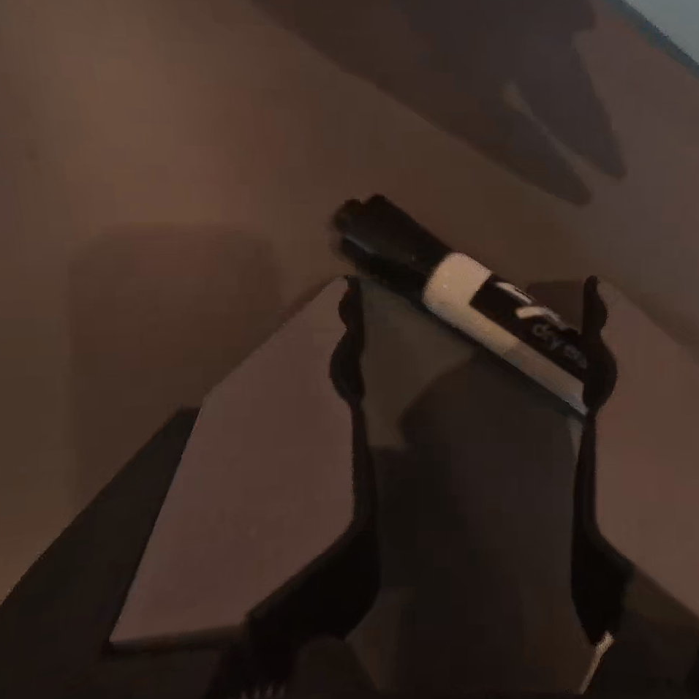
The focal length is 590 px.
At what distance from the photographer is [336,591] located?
72 mm

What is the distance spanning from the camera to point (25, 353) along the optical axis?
0.17 m

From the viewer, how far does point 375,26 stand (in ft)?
0.56

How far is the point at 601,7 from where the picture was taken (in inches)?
6.46

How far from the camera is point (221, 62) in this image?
17.6 centimetres

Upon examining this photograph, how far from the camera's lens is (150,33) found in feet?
0.59

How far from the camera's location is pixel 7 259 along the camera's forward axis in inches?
6.73

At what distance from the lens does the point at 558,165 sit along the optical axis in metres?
0.16

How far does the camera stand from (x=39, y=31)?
18.5cm
